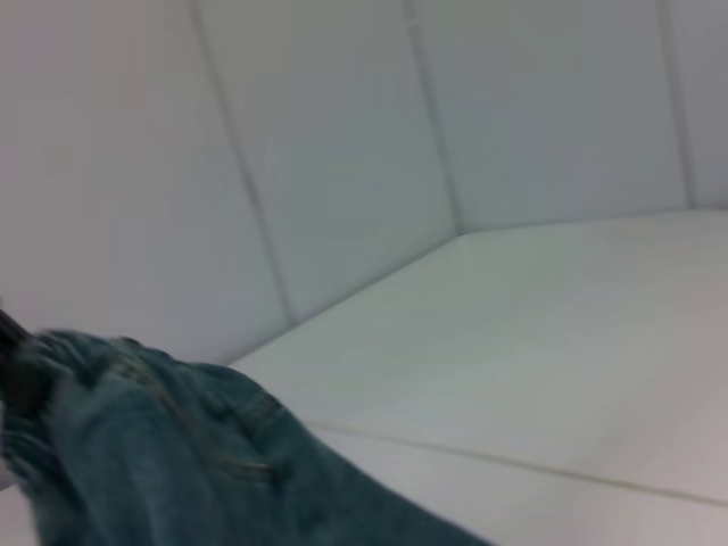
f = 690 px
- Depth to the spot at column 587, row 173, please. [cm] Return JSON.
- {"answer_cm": 95.1}
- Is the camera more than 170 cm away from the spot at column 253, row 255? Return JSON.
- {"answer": false}
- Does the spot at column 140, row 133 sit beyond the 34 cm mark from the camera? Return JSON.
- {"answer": true}
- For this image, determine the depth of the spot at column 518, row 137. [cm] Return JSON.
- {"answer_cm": 99.4}
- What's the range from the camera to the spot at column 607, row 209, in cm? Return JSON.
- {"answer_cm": 95.5}
